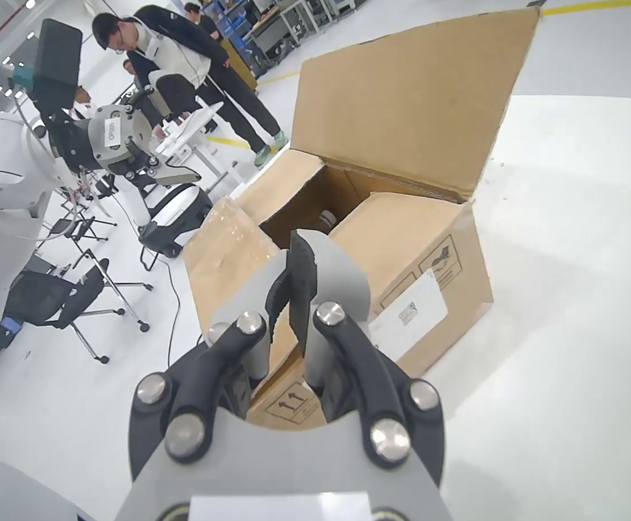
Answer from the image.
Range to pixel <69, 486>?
129.3 centimetres.
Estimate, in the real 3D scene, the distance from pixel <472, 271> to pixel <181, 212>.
234.0 centimetres.
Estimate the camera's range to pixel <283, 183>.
35.5 centimetres.
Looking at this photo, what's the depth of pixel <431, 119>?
22.6 centimetres.
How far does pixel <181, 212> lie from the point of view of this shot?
216.2 centimetres.
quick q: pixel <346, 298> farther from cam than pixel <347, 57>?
No.
